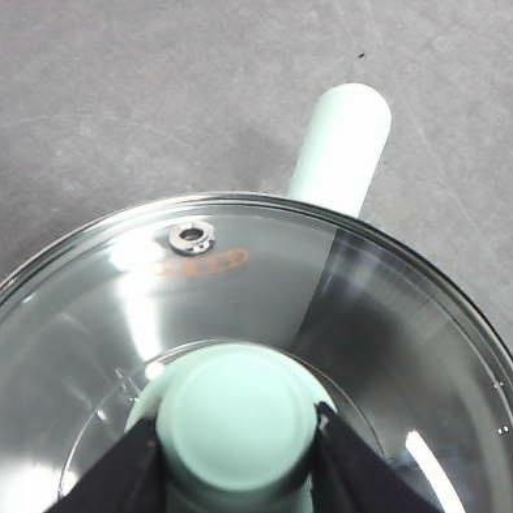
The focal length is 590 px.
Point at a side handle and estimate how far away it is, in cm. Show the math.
Pixel: (342, 144)
Opposite edges: (306, 134), (379, 158)
Size in the image = √((379 - 306)² + (158 - 134)²) = 77 px
Real size ≈ 3.0 cm
Depth = focal length × real size / size in the image = 590 × 3.0 / 77 = 23.0 cm
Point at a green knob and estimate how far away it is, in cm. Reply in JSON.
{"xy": [239, 427], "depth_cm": 10.6}
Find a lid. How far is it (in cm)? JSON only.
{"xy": [45, 360], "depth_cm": 16.8}
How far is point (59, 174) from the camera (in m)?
0.355
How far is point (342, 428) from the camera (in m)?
0.107
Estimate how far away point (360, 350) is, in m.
0.183
